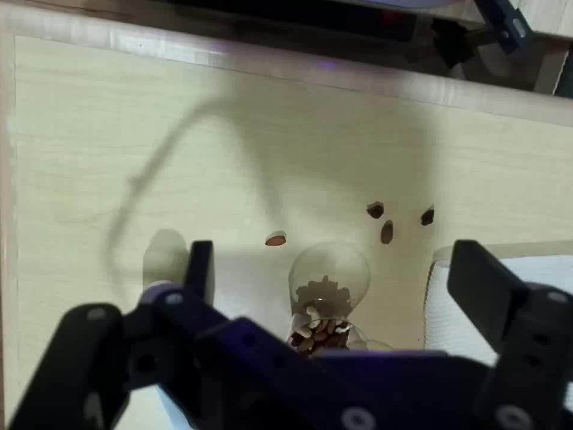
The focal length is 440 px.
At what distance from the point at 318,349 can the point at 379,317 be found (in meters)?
0.08

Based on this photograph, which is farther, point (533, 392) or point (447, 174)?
point (447, 174)

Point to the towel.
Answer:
[456, 313]

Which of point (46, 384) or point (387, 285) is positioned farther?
point (387, 285)

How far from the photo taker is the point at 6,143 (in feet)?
1.36

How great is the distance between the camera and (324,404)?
0.07m

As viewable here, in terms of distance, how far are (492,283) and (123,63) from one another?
38.1 centimetres

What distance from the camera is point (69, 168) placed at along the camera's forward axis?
1.400 feet

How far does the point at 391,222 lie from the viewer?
0.47m

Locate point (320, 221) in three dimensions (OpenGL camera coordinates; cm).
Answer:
(3.5, -0.7, -46.5)

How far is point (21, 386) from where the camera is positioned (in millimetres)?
493

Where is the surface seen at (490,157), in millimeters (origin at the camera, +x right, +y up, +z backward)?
(204, 58, -458)

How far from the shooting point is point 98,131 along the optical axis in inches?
16.50

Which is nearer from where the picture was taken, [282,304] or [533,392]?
[533,392]

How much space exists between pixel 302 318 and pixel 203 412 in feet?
1.26

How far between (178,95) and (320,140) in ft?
0.48

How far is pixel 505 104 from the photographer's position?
44.3 cm

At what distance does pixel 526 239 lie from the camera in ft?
1.61
